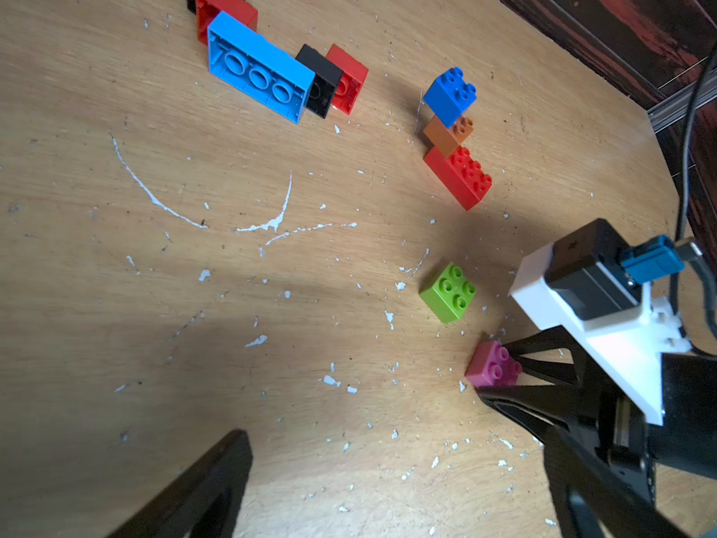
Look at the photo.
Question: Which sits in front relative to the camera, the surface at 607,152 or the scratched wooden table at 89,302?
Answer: the scratched wooden table at 89,302

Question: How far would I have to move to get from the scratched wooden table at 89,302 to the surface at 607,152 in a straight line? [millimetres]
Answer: Approximately 672 millimetres.

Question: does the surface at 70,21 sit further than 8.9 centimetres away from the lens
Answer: yes

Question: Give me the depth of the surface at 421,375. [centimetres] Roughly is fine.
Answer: Estimated at 21 centimetres.

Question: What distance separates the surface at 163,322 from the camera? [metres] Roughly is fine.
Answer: About 0.17 metres from the camera.

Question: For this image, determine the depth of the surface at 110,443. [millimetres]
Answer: Somewhere near 147 millimetres.

